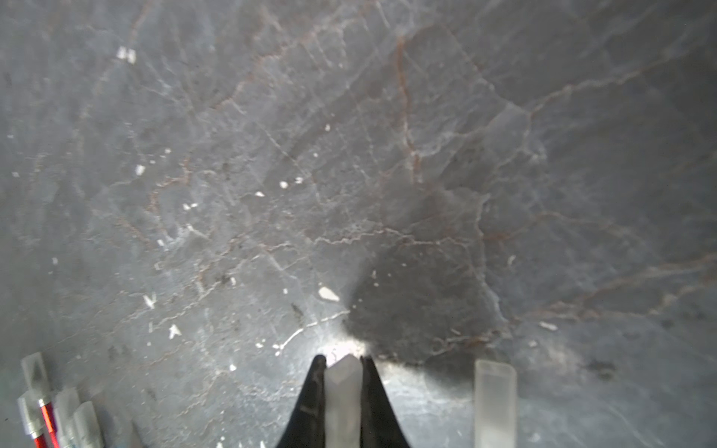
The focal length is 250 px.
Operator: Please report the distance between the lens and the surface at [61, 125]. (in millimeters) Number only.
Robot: 159
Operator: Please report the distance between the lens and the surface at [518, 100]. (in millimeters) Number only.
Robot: 71
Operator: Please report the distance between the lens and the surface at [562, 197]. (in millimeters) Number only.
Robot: 71
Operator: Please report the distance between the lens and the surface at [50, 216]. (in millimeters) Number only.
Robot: 185
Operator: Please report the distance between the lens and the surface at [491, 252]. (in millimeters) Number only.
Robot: 81
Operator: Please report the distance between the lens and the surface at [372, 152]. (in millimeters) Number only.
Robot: 89
